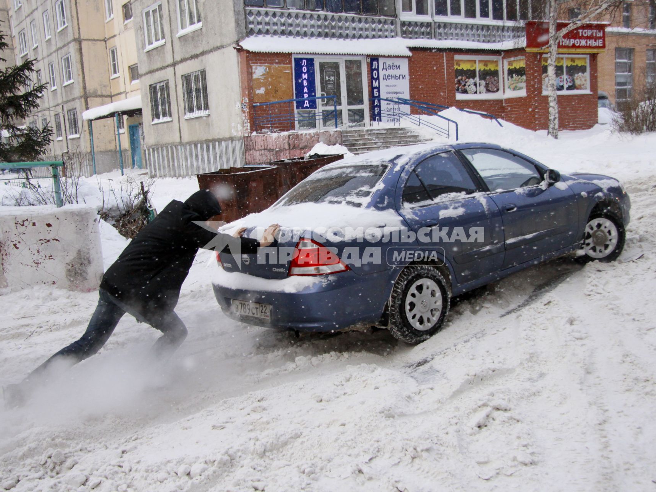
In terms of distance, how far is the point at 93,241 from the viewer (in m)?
6.76

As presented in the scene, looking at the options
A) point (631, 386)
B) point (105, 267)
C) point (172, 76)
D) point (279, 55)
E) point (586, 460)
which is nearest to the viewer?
point (586, 460)

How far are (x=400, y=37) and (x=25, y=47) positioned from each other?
30417mm

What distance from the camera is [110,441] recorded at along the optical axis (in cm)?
332

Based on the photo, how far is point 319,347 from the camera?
4599mm

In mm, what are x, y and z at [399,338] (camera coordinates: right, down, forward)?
(561, 720, 4339)

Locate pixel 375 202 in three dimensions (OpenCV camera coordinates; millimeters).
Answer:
(371, -339, 4335)

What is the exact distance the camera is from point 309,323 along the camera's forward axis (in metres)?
4.03

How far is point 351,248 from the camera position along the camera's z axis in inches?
160

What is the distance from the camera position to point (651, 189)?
9.51 metres

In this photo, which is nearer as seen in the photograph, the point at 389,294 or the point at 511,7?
the point at 389,294

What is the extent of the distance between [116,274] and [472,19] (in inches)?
860

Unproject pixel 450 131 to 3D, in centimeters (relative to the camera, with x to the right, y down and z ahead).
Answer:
(427, -397, 1931)

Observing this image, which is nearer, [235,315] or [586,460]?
[586,460]

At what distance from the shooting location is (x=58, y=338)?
5279 mm

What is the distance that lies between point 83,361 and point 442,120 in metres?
17.4

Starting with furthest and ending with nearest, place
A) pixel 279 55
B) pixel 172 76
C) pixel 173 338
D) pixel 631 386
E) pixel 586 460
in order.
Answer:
pixel 172 76
pixel 279 55
pixel 173 338
pixel 631 386
pixel 586 460

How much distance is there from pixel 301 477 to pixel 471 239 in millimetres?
2671

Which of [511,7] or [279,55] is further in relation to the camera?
[511,7]

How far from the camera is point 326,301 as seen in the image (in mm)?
3962

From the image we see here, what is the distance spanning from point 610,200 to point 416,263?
2770 millimetres

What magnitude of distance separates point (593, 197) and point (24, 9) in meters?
41.8

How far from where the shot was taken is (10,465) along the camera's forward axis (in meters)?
3.05
